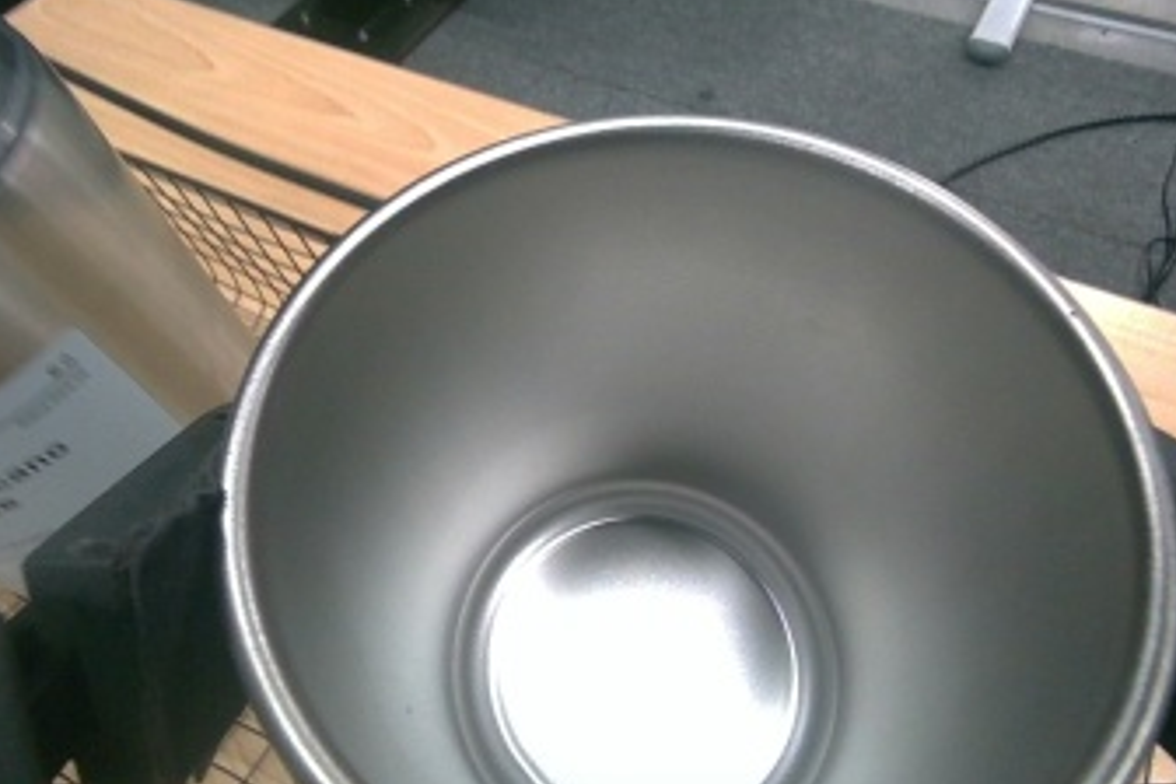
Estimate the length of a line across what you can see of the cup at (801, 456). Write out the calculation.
Physical size ≈ 8.1 cm
Opposite edges: (225, 456), (1160, 456)
Size in the image = 1160 - 225 = 935 px
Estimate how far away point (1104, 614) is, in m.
0.066
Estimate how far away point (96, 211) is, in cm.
13.5
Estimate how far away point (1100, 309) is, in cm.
28.4
